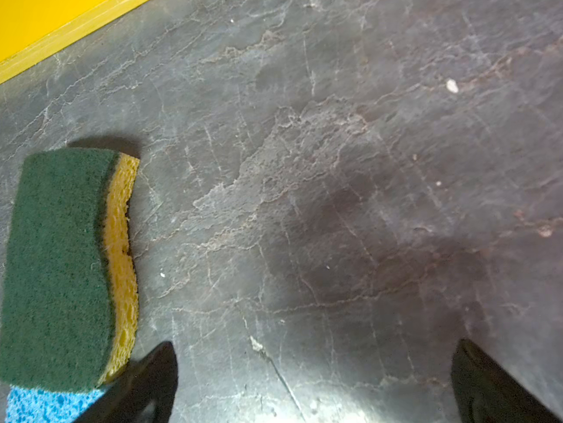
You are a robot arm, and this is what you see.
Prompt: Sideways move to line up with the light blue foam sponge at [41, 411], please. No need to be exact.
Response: Estimate: 0.13 m left.

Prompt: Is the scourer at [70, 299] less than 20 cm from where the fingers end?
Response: Yes

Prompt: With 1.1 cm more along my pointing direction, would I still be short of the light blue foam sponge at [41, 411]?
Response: Yes

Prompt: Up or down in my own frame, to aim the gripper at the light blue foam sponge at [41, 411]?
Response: Move the gripper down.

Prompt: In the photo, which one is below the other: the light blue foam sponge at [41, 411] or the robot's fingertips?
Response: In the photo, the light blue foam sponge at [41, 411] is below the robot's fingertips.

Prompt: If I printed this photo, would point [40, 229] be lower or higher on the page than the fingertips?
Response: Point [40, 229] is higher in the photo.

